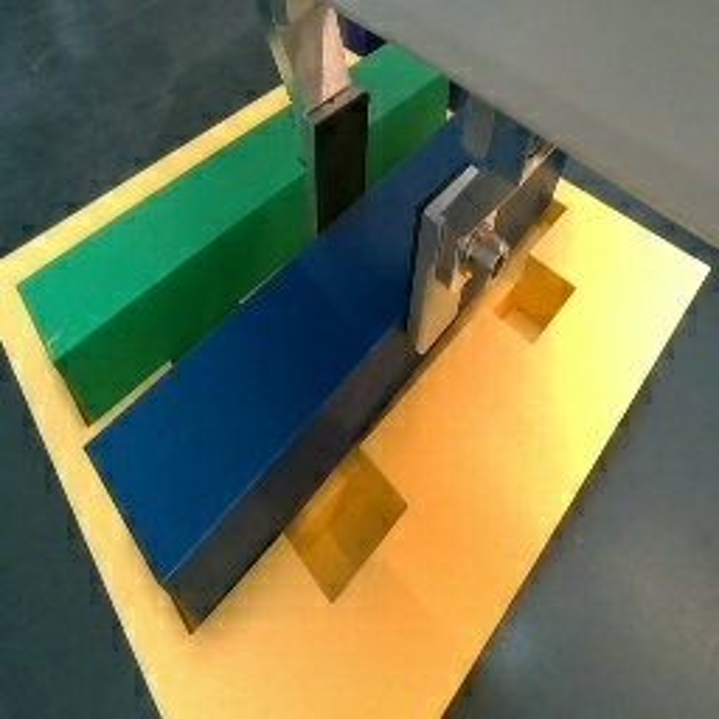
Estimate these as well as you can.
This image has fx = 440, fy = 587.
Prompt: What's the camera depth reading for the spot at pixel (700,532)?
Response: Around 18.4 cm

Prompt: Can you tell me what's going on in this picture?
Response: A robot gripper has its metal fingers around a long blue block, beside a long green block, on a yellow board with square recesses.

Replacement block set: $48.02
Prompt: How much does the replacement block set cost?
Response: The replacement block set costs $48.02.

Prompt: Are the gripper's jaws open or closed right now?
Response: The gripper is partly open, with its fingers apart on either side of a blue block.

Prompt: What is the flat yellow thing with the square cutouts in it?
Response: It is a yellow board with recesses cut into it.

